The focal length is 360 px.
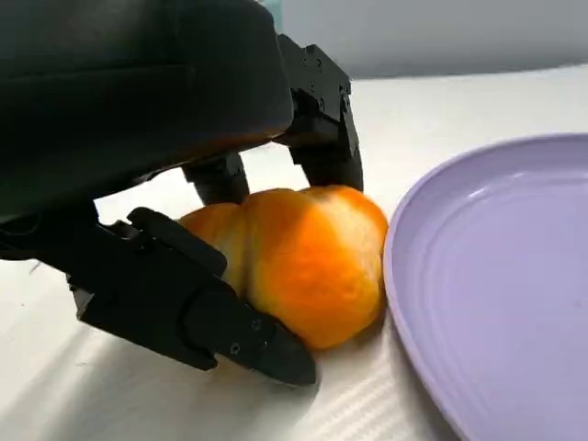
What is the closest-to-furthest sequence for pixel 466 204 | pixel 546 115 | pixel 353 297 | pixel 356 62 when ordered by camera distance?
pixel 353 297, pixel 466 204, pixel 546 115, pixel 356 62

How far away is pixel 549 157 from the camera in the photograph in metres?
0.18

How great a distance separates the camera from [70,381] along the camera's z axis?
0.14 meters

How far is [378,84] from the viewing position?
1.144 ft

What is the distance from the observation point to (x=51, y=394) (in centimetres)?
14.1

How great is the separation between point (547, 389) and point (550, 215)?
90 millimetres

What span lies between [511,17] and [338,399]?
0.35 m

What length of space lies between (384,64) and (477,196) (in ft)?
0.79

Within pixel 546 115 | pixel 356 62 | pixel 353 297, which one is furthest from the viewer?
pixel 356 62

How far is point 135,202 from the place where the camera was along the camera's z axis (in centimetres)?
24.8

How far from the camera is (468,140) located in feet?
0.78

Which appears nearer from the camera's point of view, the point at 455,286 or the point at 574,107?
the point at 455,286

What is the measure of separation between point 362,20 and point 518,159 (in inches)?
9.38

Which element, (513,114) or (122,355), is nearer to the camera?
(122,355)

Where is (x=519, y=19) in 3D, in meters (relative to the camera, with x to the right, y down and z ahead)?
(0.193, -0.178, 0.313)

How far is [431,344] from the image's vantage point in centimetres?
12.8

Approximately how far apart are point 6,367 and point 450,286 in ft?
0.63

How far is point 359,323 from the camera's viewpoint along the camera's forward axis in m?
0.12

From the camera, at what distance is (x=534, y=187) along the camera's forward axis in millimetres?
183

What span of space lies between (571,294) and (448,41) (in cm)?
28.6

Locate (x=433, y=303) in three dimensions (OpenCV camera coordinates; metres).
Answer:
(0.053, 0.032, 0.142)

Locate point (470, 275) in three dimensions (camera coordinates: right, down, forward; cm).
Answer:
(7.2, 2.2, 15.1)

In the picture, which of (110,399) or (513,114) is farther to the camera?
(513,114)
